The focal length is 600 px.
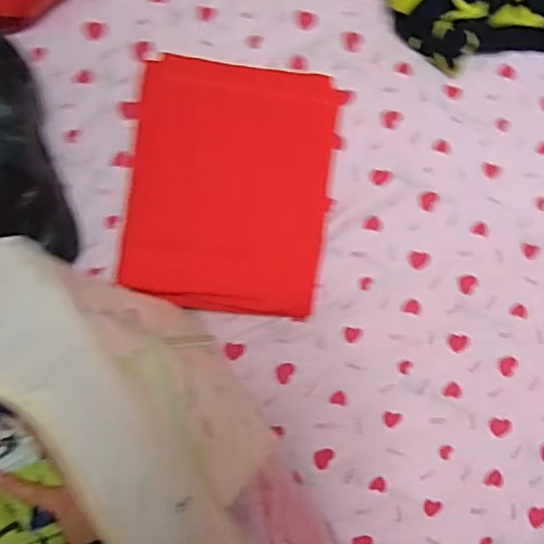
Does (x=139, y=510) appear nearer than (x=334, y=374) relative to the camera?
Yes

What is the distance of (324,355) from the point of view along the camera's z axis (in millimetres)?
629

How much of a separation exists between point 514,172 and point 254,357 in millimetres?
345

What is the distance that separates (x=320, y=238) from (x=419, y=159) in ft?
0.456

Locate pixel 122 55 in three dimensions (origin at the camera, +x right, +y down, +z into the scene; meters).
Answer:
(-0.148, -0.229, 0.667)

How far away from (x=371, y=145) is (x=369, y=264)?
12.9cm

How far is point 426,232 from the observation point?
62.5cm

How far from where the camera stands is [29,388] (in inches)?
13.02

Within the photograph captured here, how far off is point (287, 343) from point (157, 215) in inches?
7.32

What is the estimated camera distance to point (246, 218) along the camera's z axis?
63.9 cm

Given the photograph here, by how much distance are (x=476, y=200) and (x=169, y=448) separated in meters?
0.433

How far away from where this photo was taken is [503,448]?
593 millimetres

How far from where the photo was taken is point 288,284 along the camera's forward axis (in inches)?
24.95

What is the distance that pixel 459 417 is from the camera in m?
0.603

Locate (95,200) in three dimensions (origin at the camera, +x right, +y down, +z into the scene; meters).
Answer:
(-0.171, -0.075, 0.659)

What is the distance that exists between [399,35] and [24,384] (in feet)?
1.707

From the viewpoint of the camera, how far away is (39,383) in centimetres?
33.1

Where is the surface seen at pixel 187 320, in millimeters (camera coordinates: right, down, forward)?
(-75, 47, 615)

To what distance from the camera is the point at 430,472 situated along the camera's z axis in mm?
600
